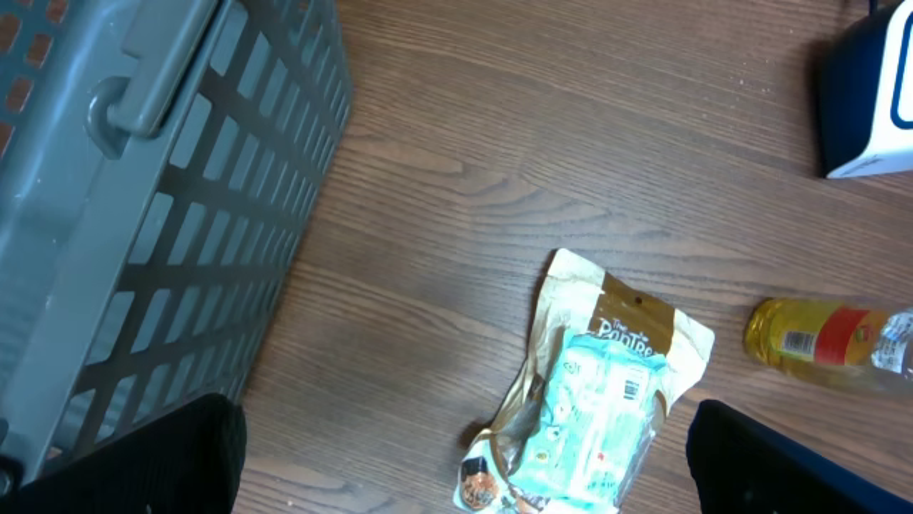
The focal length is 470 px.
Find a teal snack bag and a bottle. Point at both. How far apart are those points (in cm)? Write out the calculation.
Teal snack bag: at (619, 349), depth ≈ 34.9 cm
Bottle: at (838, 344), depth ≈ 30.9 cm
Difference in the image plane ≈ 13.5 cm
Depth difference = 34.9 - 30.9 = 4.0 cm
Distance = sqrt(difference in the image plane^2 + depth difference^2) = sqrt(13.5^2 + 4.0^2) = 14.1 cm
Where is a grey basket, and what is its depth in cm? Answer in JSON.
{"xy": [176, 106], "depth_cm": 13.9}
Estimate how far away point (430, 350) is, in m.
0.390
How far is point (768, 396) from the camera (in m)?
0.391
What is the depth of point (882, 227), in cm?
39.9
